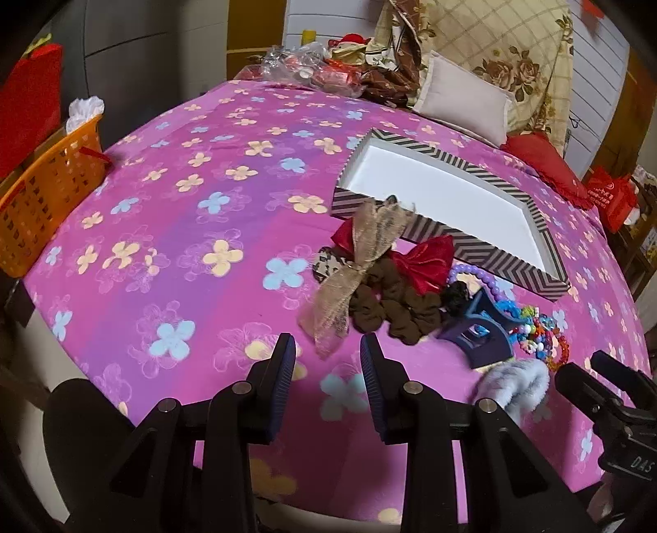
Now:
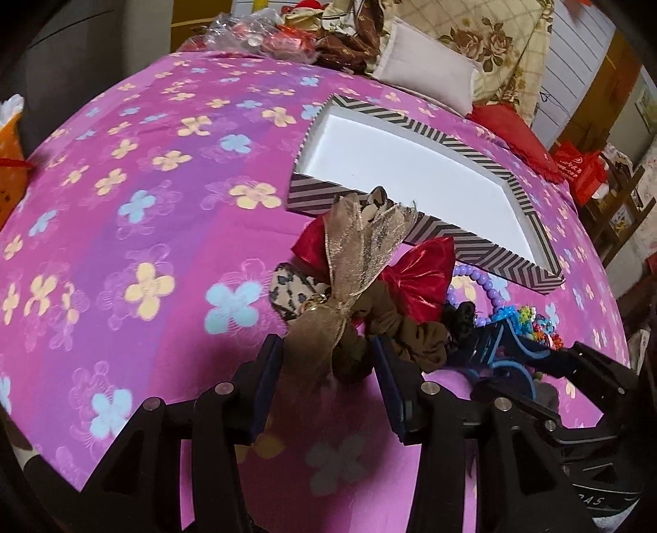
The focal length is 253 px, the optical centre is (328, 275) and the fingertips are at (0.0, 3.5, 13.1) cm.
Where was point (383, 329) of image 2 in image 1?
[391, 294]
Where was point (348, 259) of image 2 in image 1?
[365, 237]
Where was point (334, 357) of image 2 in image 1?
[350, 303]
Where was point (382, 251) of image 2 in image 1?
[388, 233]
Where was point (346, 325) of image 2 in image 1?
[362, 281]
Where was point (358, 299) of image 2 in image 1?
[371, 266]
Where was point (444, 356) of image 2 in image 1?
[438, 319]
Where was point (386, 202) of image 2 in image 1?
[396, 204]
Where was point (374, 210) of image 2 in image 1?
[385, 208]
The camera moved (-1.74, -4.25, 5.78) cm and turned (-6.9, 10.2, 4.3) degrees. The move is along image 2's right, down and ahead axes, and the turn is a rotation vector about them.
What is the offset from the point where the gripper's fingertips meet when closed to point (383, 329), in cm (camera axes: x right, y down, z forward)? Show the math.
In image 1: (391, 294)
Lens distortion: small
With the camera's turn undone = (391, 294) rotated by (6.9, -10.2, -4.3) degrees = (345, 260)
Parallax in y = 260 - 329 = -69 px
Pixels from centre = 260 - 275 = -15 px
Depth = (focal length * move down - pixels from centre * move ahead) / parallax = (253 * (-4.25) - (-15) * 5.78) / (-69) = (-1075.25 - (-86.7)) / (-69) = -988.55 / (-69) = 14.3 cm
Right of the camera = (x - centre x) * depth / focal length = (383 - 328) * 14.3 / 253 = 3.1 cm
Down from the camera = (y - centre y) * depth / focal length = (329 - 275) * 14.3 / 253 = 3.1 cm
From the fingertips = (right, down, depth) - fingertips = (3.1, 3.1, 14.3) - (0.0, 3.5, 13.1) = (3.1, -0.4, 1.2) cm
Between the fingers? maybe
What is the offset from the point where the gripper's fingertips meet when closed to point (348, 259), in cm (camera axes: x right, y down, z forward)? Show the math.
In image 1: (365, 237)
Lens distortion: small
With the camera's turn undone = (365, 237) rotated by (6.9, -10.2, -4.3) degrees = (316, 205)
Parallax in y = 205 - 259 = -54 px
Pixels from centre = 205 - 275 = -70 px
Depth = (focal length * move down - pixels from centre * move ahead) / parallax = (253 * (-4.25) - (-70) * 5.78) / (-54) = (-1075.25 - (-404.6)) / (-54) = -670.65 / (-54) = 12.4 cm
Right of the camera = (x - centre x) * depth / focal length = (348 - 328) * 12.4 / 253 = 1.0 cm
Down from the camera = (y - centre y) * depth / focal length = (259 - 275) * 12.4 / 253 = -0.8 cm
From the fingertips = (right, down, depth) - fingertips = (1.0, -0.8, 12.4) - (0.0, 3.5, 13.1) = (1.0, -4.3, -0.7) cm
Between the fingers? no
